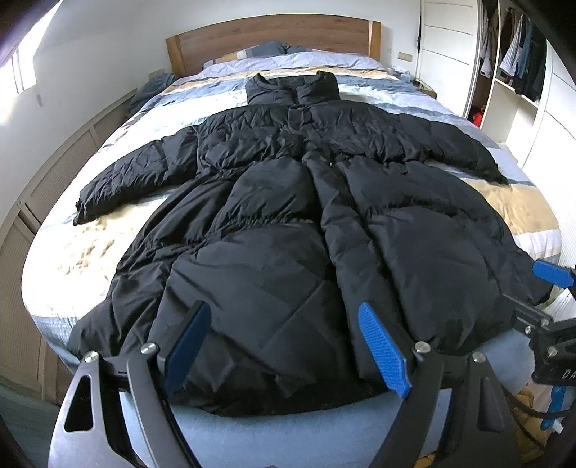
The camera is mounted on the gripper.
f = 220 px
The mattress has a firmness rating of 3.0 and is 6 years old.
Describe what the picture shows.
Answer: A black puffy jacket is spread out on a bed with a wooden headboard and striped bedding, with black and blue gripper arms reaching in from the bottom and right.
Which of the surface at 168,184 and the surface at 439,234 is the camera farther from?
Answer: The surface at 168,184 is the more distant one.
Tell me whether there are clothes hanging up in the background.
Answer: Yes, some clothes are hanging at the upper right.
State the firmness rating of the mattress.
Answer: The mattress has a firmness rating of 3.0.
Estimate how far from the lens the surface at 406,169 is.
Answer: Maybe 0.320 m.
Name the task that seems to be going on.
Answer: Folding or spreading out a garment on a bed.
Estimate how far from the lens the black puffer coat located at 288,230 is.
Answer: Approximately 0.222 m.
